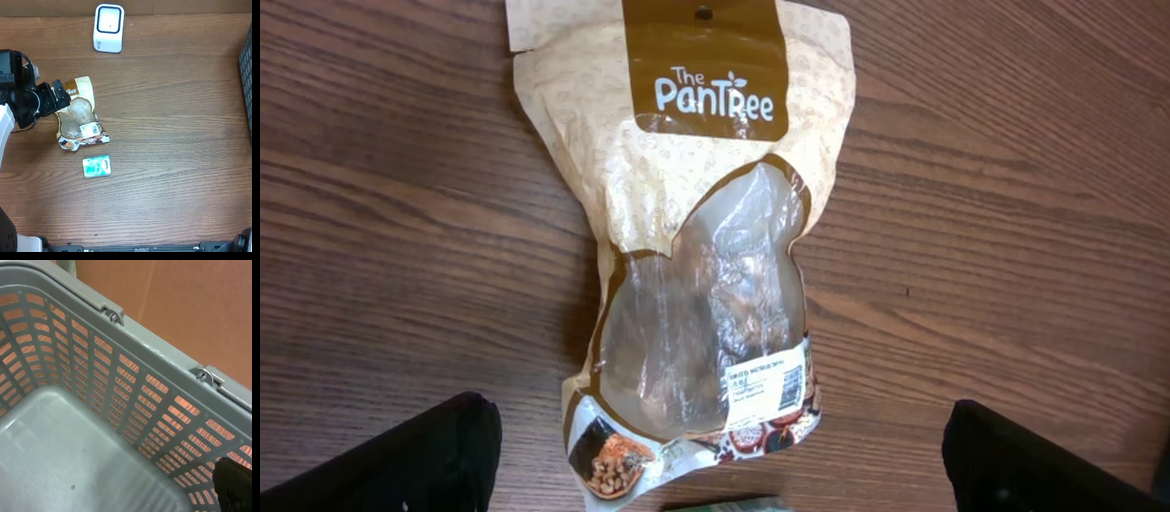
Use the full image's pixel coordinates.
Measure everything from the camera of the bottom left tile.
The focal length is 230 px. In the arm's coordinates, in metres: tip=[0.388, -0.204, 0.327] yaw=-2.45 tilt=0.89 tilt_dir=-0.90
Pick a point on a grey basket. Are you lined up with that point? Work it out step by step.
Grey basket: at (164, 351)
Going straight down, the gripper lands at: (100, 491)
Gap right in the picture ≈ 0.056 m
Gap up in the picture ≈ 0.112 m
Picture right, in the arm's axes = (cos(yaw), sin(yaw)) = (cos(-2.45), sin(-2.45)) = (-0.770, -0.638)
Picture up, in the arm's axes = (-sin(yaw), cos(yaw)) = (0.638, -0.770)
Move = gap right * picture right + gap up * picture up = 0.056 * (-0.770, -0.638) + 0.112 * (0.638, -0.770) = (0.028, -0.122) m
New position = tip + move = (0.388, -0.204) + (0.028, -0.122) = (0.416, -0.326) m
Length of the move = sqrt(0.028^2 + (-0.122)^2) = 0.125 m
Lined up (within 0.02 m)? 0.125 >= 0.02, so no
